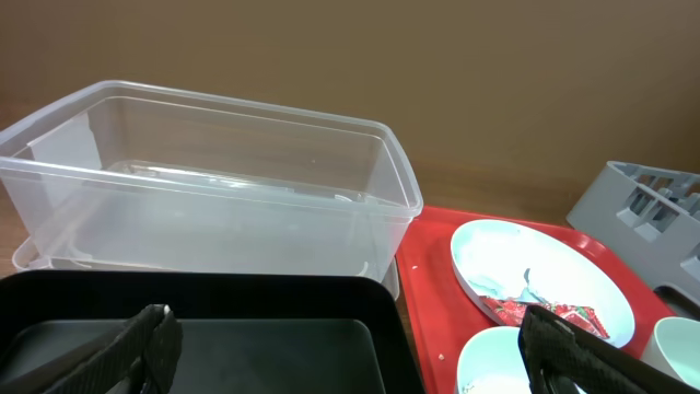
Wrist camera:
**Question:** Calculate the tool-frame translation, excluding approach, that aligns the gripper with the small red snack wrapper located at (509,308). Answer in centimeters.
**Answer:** The gripper should go 15 cm to the right and 17 cm down.

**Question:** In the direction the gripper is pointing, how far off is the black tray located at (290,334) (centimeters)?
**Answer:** I'd say 13 cm.

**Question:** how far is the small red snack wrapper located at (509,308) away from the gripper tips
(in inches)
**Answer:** Distance is 11 in.

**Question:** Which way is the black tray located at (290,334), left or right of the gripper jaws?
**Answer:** The answer is left.

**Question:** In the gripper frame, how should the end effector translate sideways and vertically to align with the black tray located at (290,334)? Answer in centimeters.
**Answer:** The alignment correction needed for the black tray located at (290,334) in gripper coordinates is 5 cm to the left and 14 cm down.

